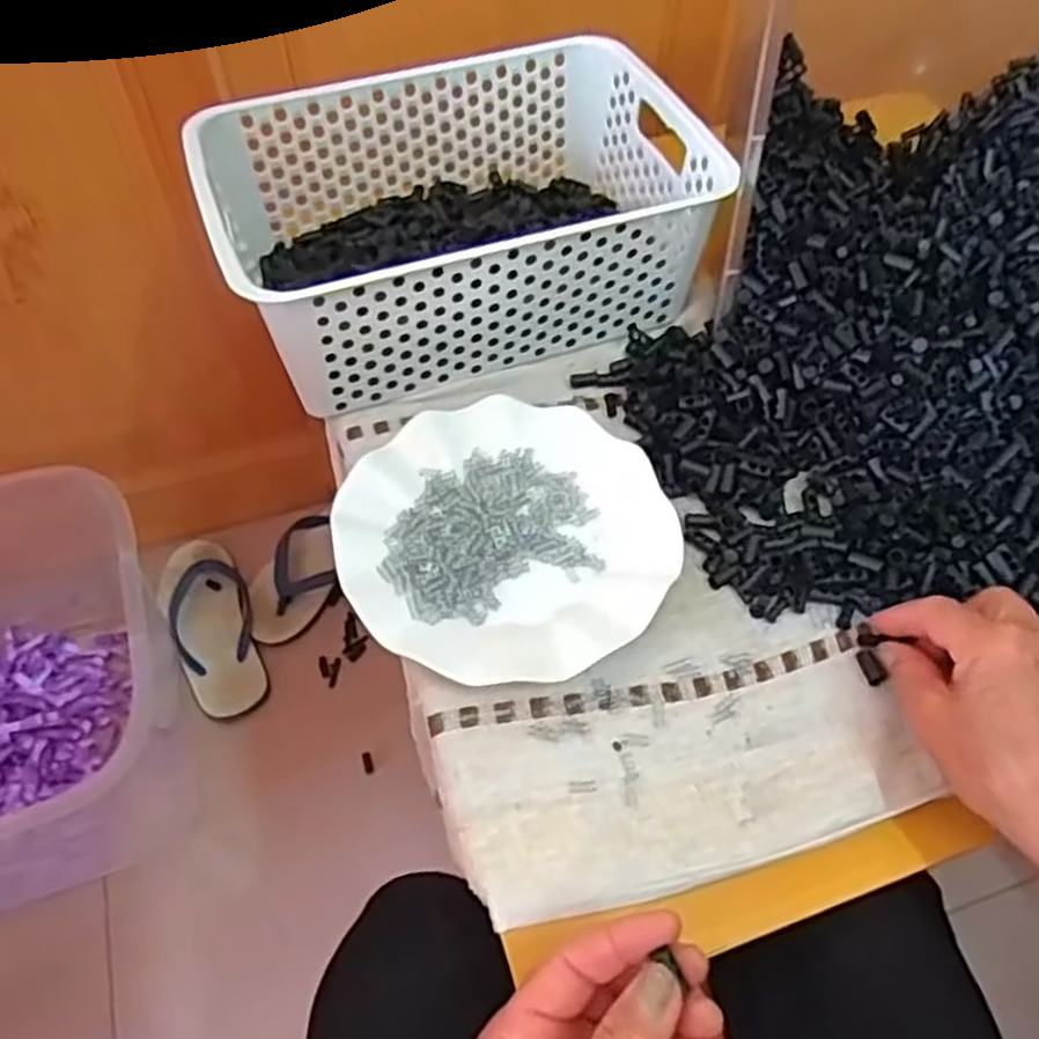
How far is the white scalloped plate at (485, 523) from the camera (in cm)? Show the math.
Endpoints: (332, 540), (684, 540)
Actual size ≈ 20.0 cm
Size in pixels = 684 − 332 = 352 px
Focal length ≈ 850 px
Depth = focal length × actual size ÷ size in pixels = 850 × 20.0 ÷ 352 = 48.3 cm
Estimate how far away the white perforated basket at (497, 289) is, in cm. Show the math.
Endpoints: (222, 279), (730, 150)
Actual size ≈ 34.8 cm
Size in pixels = √((730 − 222)² + (279 − 150)²) = 524 px
Depth = focal length × actual size ÷ size in pixels = 850 × 34.8 ÷ 524 = 56.5 cm
